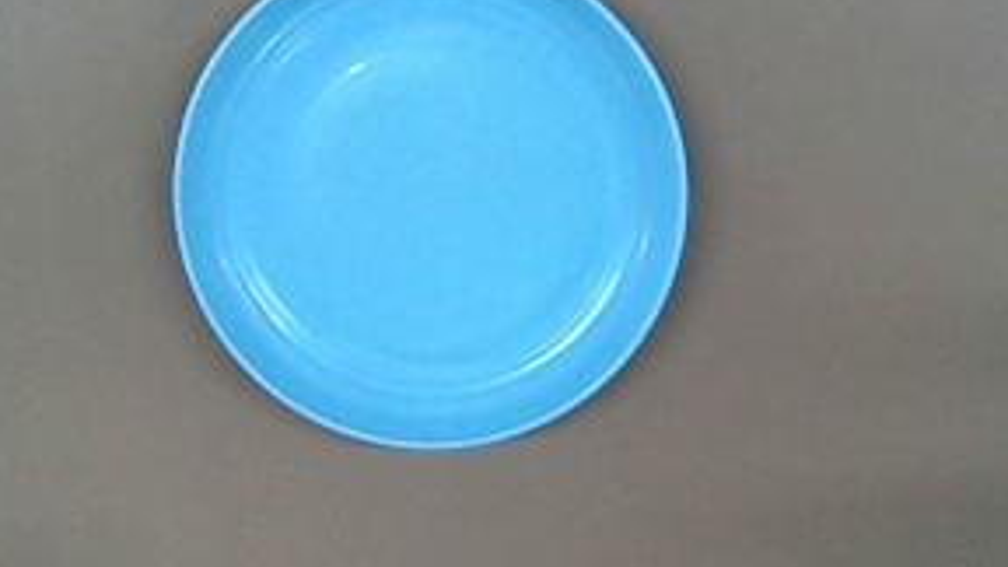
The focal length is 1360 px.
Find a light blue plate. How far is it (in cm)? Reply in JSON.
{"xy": [428, 166], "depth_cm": 54.0}
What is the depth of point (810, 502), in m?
0.573
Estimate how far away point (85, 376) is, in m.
0.566
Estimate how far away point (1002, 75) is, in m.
0.534
